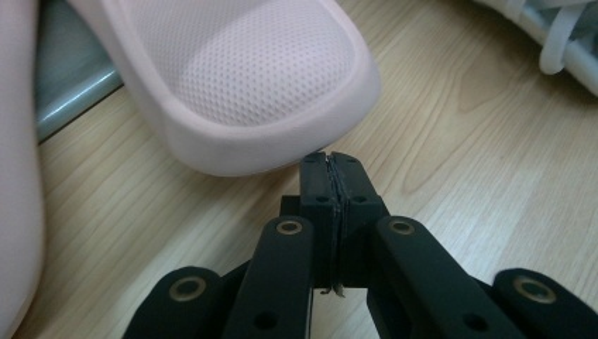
Q1. what is distance of pixel (x=28, y=134) to the camera
(in mm)
A1. 131 mm

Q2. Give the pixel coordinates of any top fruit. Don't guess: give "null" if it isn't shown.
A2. null

Q3. Depth to pixel (x=158, y=187), please. (in mm)
A3. 135 mm

Q4. Which is closer: pixel (x=559, y=23), the pink slipper at (x=260, y=78)? Don't guess: give "null" if it isn't shown.
A4. the pink slipper at (x=260, y=78)

